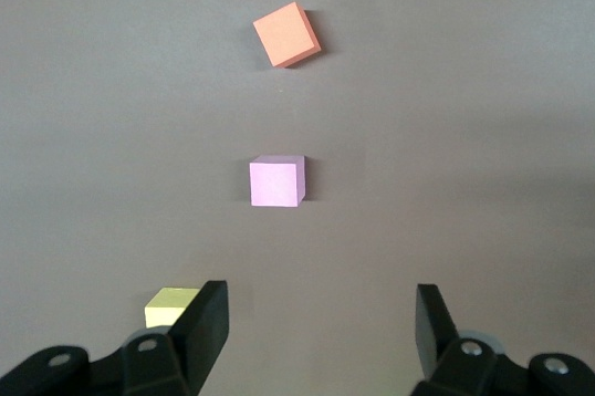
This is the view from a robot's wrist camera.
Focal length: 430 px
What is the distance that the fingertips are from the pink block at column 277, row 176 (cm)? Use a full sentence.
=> Measured at the fingertips, my distance to the pink block at column 277, row 176 is 41.6 cm.
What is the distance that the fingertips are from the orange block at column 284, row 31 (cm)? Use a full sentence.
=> Measured at the fingertips, my distance to the orange block at column 284, row 31 is 43.2 cm.
